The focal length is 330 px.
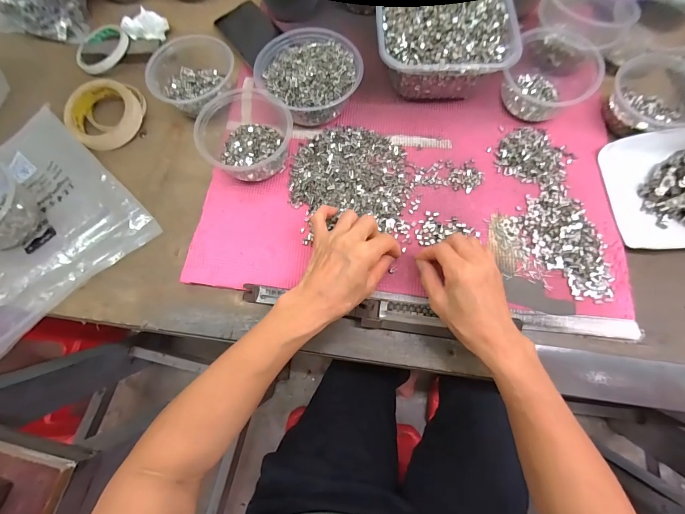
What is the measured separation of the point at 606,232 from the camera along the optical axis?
1.323ft

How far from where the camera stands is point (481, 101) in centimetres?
46.3

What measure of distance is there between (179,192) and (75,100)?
0.20 meters

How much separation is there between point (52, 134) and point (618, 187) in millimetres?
747

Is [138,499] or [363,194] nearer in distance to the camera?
[138,499]

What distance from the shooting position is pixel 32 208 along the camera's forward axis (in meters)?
0.43

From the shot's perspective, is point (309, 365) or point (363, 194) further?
point (309, 365)

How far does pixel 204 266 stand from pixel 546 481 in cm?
40.5

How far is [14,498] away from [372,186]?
0.54 meters

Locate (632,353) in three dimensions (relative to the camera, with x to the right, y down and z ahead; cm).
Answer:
(32.6, 10.9, 37.0)

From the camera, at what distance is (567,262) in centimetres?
38.5

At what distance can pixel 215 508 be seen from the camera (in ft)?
2.53

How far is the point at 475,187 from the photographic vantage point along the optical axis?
16.81 inches

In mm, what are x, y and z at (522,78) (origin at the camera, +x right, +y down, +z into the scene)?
(254, -253, 465)

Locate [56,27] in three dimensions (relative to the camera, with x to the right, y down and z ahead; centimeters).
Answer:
(-44.7, -35.9, 51.3)

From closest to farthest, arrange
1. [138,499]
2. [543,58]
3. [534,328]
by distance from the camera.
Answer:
[138,499] < [534,328] < [543,58]

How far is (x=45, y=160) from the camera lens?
1.461ft

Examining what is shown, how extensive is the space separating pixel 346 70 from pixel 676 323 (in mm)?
491

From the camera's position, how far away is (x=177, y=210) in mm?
432

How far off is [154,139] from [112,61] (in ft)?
0.50

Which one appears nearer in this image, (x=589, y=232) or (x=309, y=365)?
(x=589, y=232)

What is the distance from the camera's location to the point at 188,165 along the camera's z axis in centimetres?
45.6

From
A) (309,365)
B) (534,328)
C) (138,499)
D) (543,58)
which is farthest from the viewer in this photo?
(309,365)
